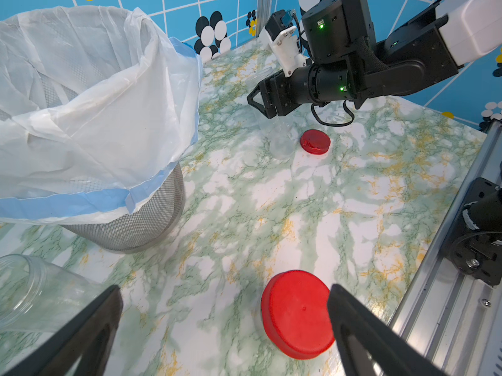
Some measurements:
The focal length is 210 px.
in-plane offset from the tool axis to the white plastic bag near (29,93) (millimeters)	left by 258 and up by 54
